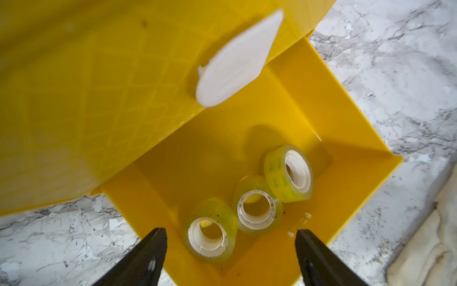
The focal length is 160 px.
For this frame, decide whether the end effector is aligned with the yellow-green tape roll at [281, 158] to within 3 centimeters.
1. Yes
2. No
2
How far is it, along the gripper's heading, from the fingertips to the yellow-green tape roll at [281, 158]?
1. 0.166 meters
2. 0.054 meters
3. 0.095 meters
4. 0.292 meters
2
